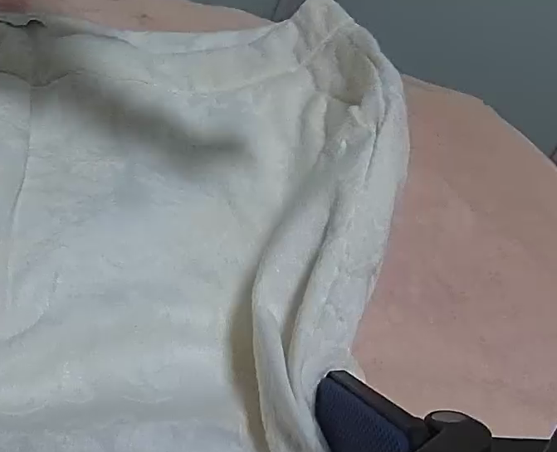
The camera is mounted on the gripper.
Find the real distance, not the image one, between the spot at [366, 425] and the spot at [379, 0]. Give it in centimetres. 92.8
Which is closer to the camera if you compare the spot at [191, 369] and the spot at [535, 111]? spot at [191, 369]
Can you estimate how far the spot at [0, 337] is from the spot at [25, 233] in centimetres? 3.6
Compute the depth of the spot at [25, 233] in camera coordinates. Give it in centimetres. 16.2
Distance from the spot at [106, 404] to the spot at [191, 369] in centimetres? 2.1
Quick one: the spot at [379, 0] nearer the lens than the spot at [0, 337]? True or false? false
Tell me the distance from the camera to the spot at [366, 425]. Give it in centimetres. 11.4
